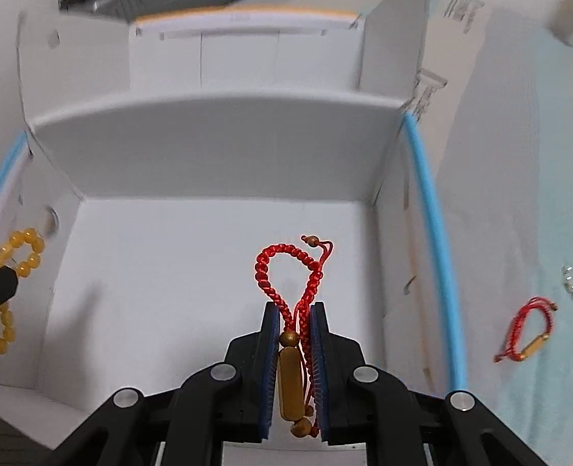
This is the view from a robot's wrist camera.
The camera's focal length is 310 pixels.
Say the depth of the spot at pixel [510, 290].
Roughly 0.246 m from the viewpoint.

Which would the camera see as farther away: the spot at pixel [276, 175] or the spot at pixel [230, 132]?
The spot at pixel [276, 175], it's more distant.

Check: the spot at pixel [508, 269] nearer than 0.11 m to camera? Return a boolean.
false

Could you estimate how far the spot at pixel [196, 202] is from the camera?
The spot at pixel [196, 202] sits about 0.303 m away.

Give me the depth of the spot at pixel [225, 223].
About 0.291 m.

